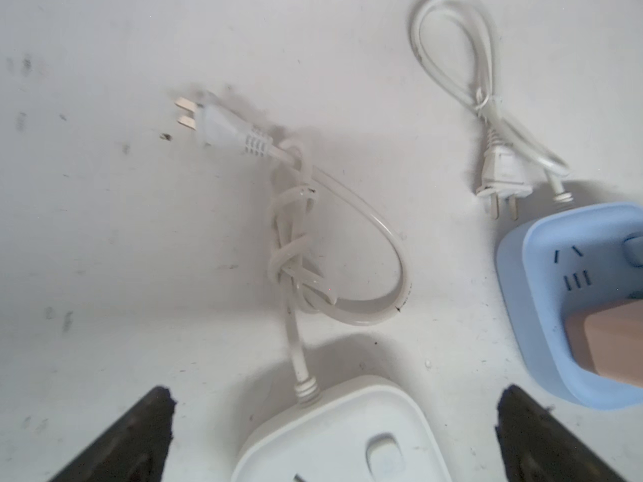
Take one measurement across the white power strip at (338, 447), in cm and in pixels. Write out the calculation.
Physical size ≈ 8.9 cm
Opposite edges: (243, 447), (437, 447)
Size in pixels = 437 - 243 = 194 px
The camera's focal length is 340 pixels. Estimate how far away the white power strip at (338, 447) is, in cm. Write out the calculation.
Distance = focal length × physical size / size in pixels = 340 × 8.9 / 194 = 15.6 cm
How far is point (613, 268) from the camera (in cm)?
19.1
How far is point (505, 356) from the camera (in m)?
0.20
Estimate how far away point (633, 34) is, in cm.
27.7
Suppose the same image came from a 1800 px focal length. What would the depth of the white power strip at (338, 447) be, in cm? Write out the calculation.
Distance = focal length × physical size / size in pixels = 1800 × 8.9 / 194 = 82.6 cm
